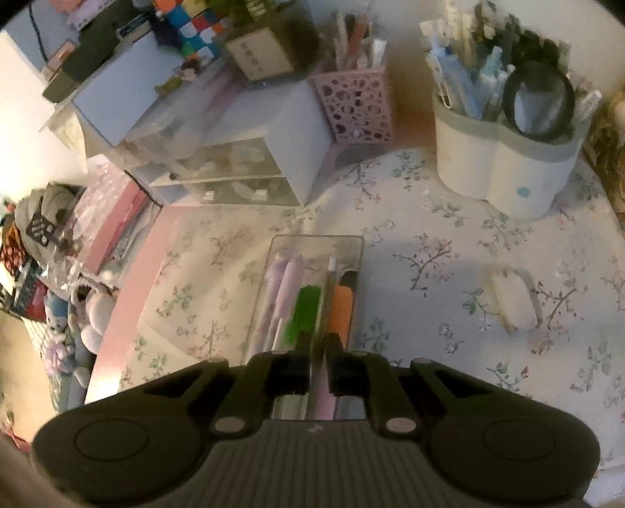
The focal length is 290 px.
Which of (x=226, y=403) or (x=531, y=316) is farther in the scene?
(x=531, y=316)

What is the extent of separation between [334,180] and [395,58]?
155mm

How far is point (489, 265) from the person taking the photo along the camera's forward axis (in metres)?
0.202

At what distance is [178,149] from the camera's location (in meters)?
0.235

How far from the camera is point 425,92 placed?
0.868 feet

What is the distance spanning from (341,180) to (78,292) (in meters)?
0.723

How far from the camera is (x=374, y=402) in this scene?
0.065 meters

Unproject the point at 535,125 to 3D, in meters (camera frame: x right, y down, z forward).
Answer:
(0.153, -0.101, 0.138)

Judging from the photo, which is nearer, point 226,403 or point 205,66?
point 226,403

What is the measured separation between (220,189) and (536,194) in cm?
30.1

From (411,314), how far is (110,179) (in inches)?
25.25

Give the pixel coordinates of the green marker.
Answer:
[302, 312]

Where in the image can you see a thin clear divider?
(318, 340)

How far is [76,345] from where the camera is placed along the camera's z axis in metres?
0.529

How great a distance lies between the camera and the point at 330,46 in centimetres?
22.5

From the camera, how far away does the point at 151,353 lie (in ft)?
0.878

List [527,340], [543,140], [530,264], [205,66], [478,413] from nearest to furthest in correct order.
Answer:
[478,413], [543,140], [527,340], [530,264], [205,66]

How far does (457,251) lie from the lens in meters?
0.216

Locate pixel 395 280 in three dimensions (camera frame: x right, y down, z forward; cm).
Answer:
(6.4, 0.7, 22.4)
